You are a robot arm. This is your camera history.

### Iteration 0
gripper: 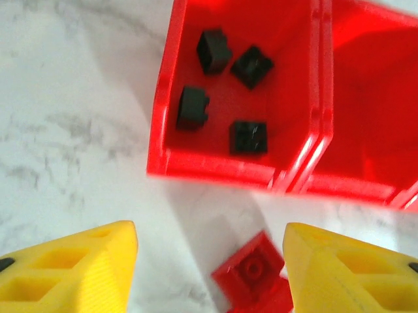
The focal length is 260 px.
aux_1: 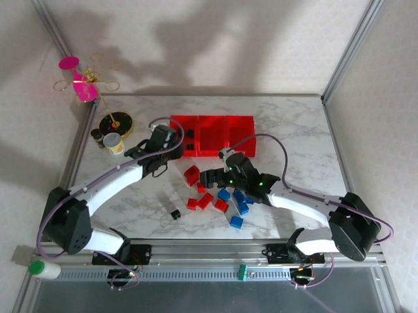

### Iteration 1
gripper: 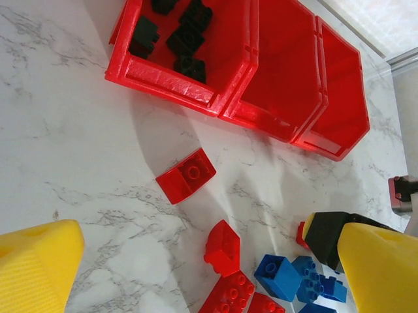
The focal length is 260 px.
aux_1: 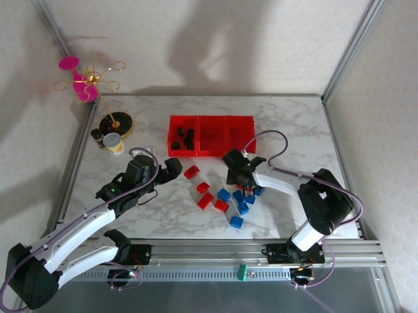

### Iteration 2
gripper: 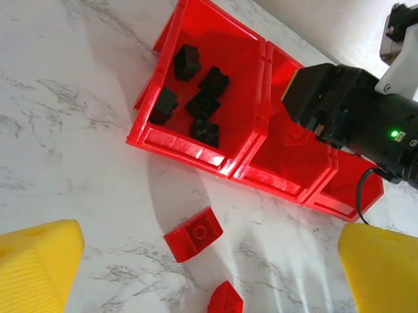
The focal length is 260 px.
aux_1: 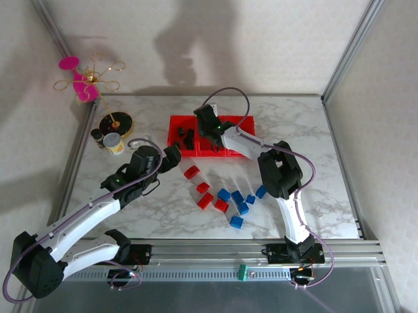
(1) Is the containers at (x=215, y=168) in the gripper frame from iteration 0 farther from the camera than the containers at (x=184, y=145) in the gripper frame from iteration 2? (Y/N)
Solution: N
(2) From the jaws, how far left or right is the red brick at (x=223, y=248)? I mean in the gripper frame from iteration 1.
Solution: Right by 0.012 m
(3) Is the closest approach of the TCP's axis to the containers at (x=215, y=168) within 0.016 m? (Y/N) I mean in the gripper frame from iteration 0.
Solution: N
